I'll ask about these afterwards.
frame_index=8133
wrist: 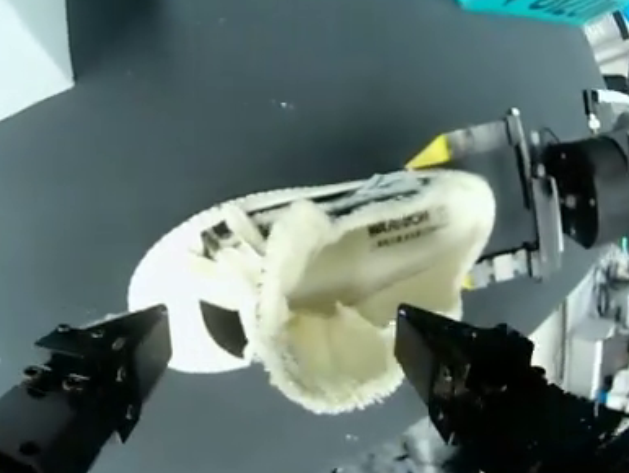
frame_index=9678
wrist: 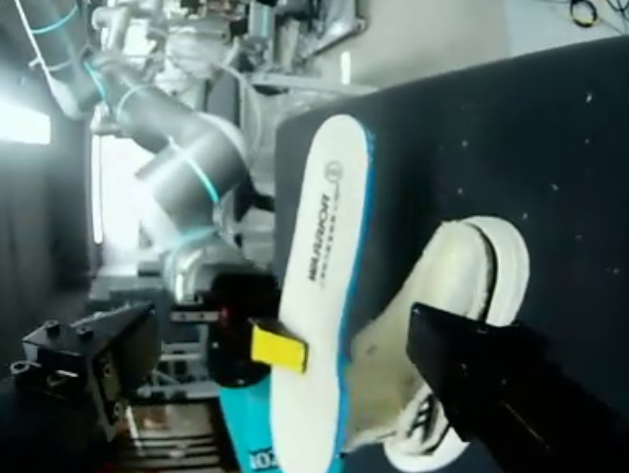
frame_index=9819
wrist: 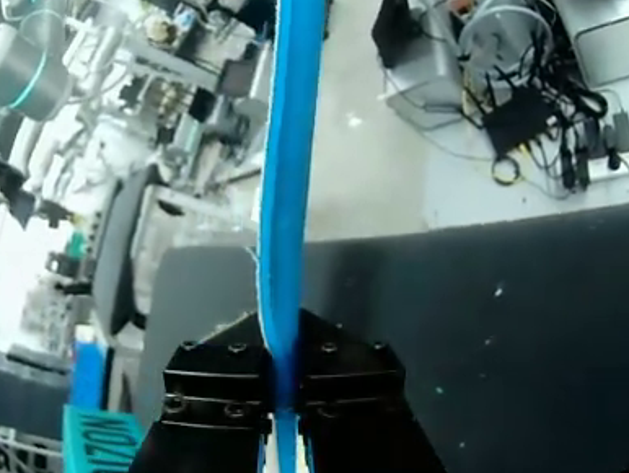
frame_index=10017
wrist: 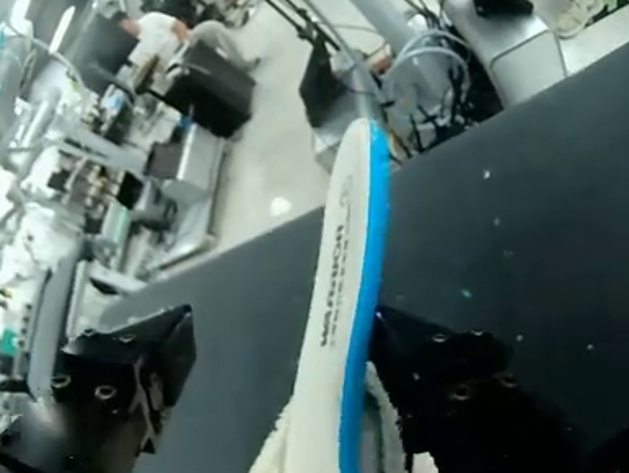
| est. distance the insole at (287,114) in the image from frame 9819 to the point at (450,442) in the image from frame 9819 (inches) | 7.8 |
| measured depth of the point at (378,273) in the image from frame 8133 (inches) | 9.3 |
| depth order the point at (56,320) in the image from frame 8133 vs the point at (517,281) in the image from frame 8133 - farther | point at (517,281) in the image from frame 8133 |
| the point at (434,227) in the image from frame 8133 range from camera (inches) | 9.6 |
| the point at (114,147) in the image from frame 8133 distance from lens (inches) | 7.8 |
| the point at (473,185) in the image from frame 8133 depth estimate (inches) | 9.1 |
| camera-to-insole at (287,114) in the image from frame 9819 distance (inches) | 2.6 |
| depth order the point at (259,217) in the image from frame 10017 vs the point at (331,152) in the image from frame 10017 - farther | point at (259,217) in the image from frame 10017 |
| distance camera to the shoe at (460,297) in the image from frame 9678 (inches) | 8.9 |
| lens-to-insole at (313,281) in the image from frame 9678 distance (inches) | 7.9 |
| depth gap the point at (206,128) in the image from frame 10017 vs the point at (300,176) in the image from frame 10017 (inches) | 21.4 |
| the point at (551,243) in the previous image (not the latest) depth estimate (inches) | 6.2 |
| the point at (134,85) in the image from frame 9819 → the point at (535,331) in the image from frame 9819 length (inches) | 145.7 |
